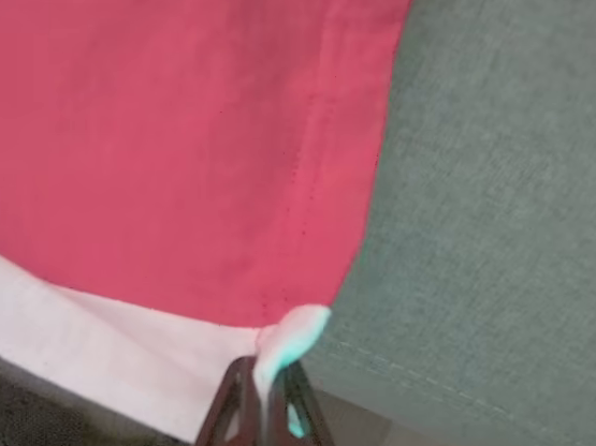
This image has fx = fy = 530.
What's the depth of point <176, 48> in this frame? approximately 13.6 centimeters
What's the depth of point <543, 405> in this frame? approximately 17.4 centimeters
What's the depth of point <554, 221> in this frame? approximately 16.3 centimeters
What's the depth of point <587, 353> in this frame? approximately 16.8 centimeters
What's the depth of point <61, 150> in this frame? approximately 14.0 centimeters
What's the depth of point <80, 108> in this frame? approximately 13.9 centimeters
